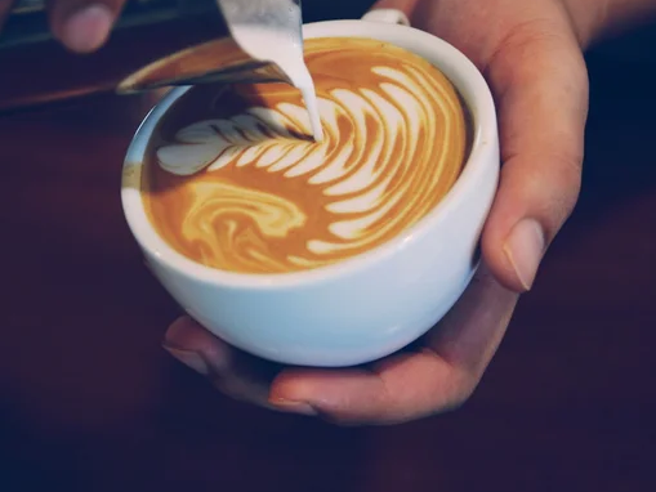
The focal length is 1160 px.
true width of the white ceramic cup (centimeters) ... 8.8
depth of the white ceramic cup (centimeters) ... 28.5
